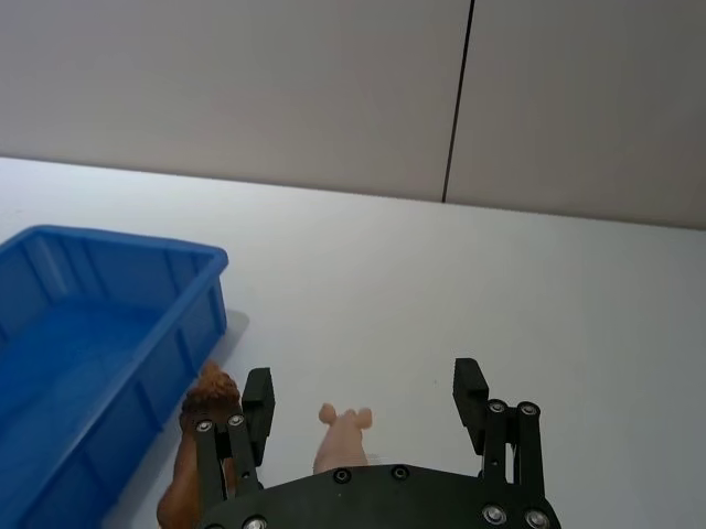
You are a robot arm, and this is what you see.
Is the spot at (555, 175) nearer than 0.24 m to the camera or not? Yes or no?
no
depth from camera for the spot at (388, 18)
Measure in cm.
The spot at (388, 18) sits 45.5 cm from the camera.
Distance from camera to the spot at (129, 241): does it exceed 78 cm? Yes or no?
no
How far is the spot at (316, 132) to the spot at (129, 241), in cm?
The spot at (129, 241) lies at a distance from the spot at (316, 132) of about 28.1 cm.
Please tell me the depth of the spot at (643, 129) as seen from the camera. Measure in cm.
The spot at (643, 129) lies at roughly 46.5 cm from the camera.
